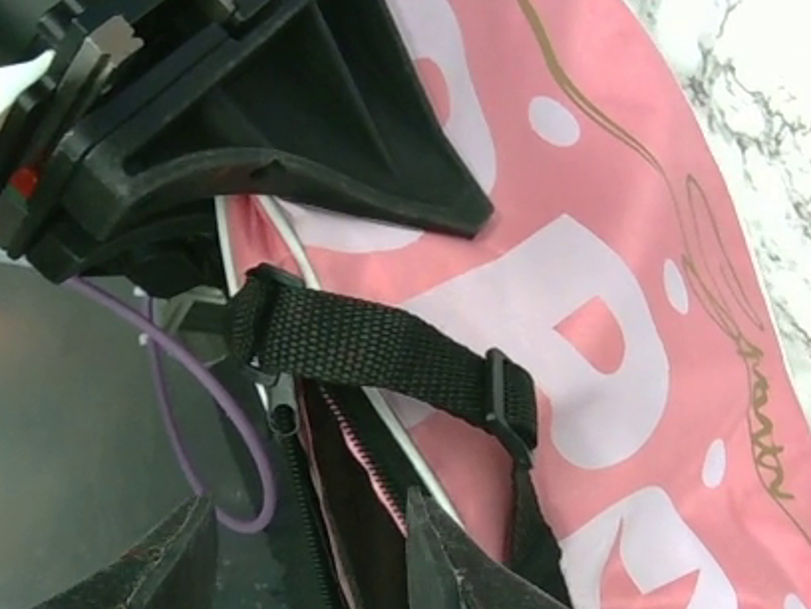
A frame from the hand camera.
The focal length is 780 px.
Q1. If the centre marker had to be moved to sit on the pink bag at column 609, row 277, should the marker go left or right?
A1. right

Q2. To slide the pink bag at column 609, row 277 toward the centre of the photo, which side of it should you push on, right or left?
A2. right

